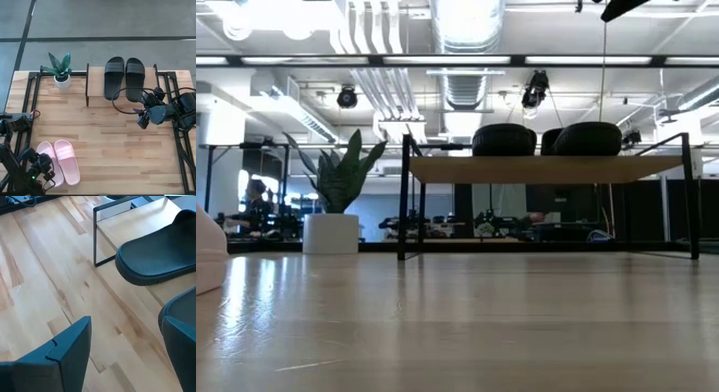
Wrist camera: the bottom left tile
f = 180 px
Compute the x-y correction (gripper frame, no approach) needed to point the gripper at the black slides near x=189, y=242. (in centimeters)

right: 12.0 centimetres and up: 3.1 centimetres

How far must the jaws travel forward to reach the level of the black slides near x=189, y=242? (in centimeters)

23.3 centimetres

